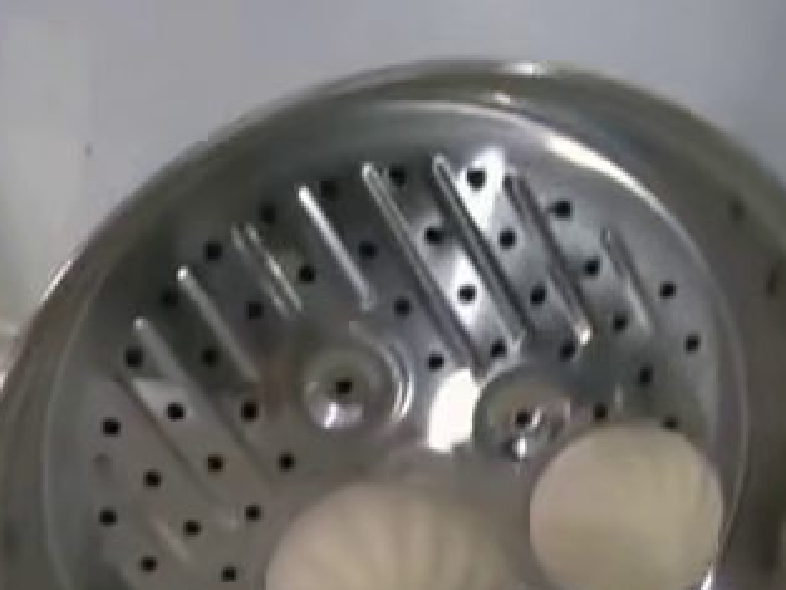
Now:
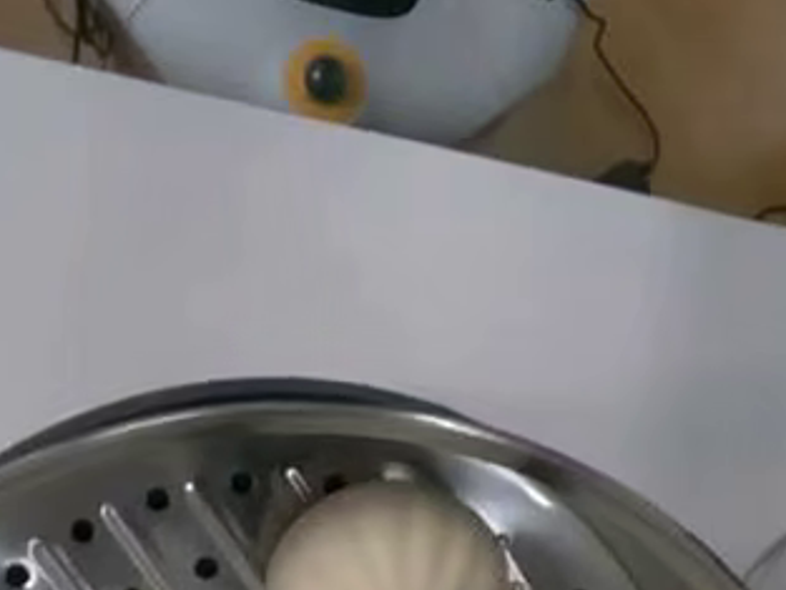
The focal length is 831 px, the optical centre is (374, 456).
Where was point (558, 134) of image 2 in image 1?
out of view
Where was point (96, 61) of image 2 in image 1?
out of view
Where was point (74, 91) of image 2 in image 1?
out of view
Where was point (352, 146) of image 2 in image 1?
out of view
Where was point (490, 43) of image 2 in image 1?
out of view
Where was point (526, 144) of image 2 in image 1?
out of view
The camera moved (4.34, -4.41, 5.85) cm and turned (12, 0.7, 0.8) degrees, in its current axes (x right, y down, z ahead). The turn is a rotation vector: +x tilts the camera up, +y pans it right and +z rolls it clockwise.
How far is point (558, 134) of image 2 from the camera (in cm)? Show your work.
Match in image 1: out of view, so can't triangulate
Estimated depth ≈ 111.9 cm
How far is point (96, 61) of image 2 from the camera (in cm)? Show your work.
Match in image 1: out of view, so can't triangulate
Estimated depth ≈ 94.7 cm
